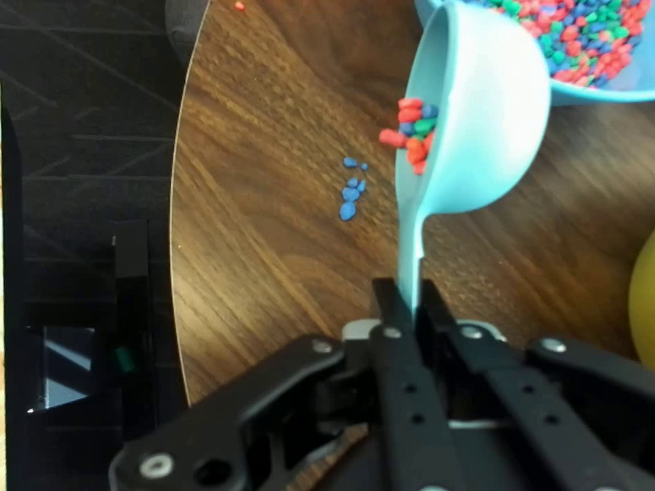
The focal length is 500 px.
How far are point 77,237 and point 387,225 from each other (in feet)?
3.73

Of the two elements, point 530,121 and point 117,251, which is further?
point 117,251

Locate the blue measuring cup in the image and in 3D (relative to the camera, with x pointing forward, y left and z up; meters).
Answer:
(490, 116), at (0.141, -0.045, 0.036)

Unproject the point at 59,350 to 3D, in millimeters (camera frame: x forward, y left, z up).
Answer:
(627, 340, -133)

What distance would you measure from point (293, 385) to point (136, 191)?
122.4cm

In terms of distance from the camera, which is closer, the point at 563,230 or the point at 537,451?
the point at 537,451

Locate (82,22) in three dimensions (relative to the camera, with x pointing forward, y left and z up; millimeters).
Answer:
(1288, 635, 577)

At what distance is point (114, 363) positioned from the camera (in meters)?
1.10

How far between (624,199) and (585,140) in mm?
36

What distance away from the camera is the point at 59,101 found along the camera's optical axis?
124.9 centimetres

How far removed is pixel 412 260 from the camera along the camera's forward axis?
0.15 meters

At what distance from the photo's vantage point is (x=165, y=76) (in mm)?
1290

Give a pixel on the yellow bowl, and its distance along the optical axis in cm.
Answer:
[653, 294], 21.2 cm

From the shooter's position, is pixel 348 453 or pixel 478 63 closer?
pixel 348 453

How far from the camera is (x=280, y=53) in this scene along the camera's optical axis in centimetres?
25.4

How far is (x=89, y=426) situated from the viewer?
1.12 meters

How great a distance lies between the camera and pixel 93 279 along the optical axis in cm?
117.5

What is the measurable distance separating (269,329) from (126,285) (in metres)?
1.00

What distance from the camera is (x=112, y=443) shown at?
111.8cm
